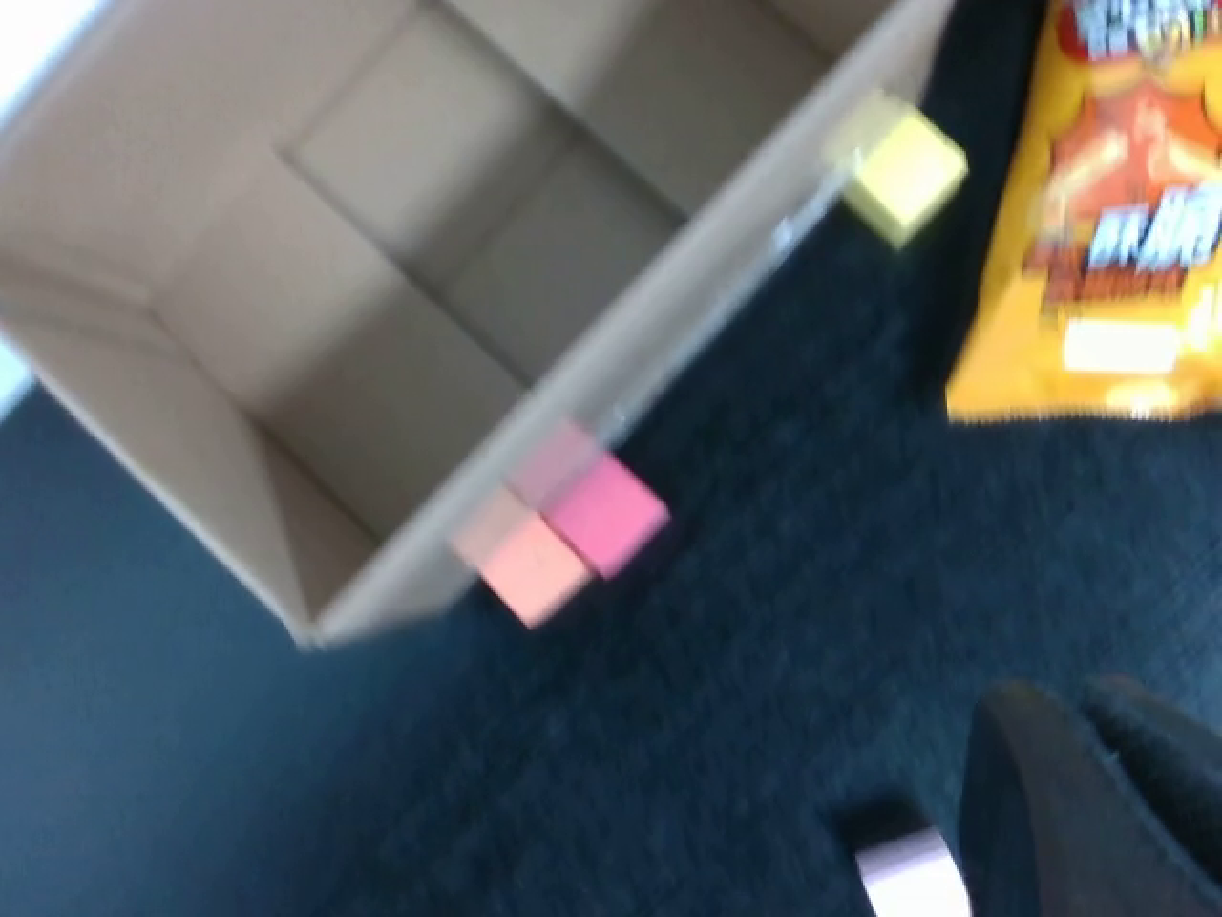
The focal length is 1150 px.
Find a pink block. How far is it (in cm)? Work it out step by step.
Pixel: (608, 514)
Endpoints: (574, 548), (640, 482)
Size in pixels = sqrt((640 - 574)**2 + (548 - 482)**2) = 93 px
True size ~ 3.9 cm
Distance = focal length * true size / size in pixels = 1150 * 3.9 / 93 = 48.2 cm
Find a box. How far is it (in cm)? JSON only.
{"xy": [333, 253], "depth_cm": 53.6}
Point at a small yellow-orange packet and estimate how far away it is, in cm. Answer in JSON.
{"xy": [1100, 297], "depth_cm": 44.7}
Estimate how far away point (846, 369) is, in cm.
49.9
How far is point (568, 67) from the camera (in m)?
0.514
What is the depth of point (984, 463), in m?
0.486
